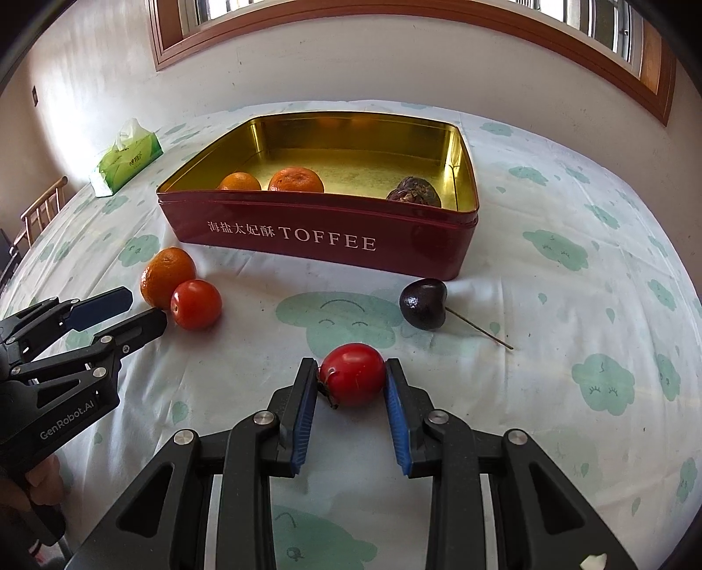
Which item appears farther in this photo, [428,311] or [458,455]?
[428,311]

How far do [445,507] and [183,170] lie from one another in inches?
10.77

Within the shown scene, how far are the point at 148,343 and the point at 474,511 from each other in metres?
0.190

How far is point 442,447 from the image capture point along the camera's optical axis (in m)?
0.065

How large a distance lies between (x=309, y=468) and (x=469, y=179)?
19.1 cm

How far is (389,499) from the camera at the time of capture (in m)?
0.092

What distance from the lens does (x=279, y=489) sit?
0.096 meters

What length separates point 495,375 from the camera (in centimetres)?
12.4

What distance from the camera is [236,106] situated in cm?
60.6

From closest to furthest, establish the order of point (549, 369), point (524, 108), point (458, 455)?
point (458, 455), point (549, 369), point (524, 108)

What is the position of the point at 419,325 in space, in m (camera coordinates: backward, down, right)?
(-0.138, 0.015, 0.036)

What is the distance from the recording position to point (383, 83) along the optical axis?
48.5cm

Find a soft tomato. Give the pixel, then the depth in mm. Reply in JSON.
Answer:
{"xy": [352, 374], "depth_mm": 106}

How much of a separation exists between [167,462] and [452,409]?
0.119m

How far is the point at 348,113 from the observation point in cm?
24.4

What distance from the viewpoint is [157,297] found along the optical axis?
137mm

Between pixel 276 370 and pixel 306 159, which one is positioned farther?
pixel 306 159

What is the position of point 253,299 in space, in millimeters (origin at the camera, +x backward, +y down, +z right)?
(-159, 1, -59)
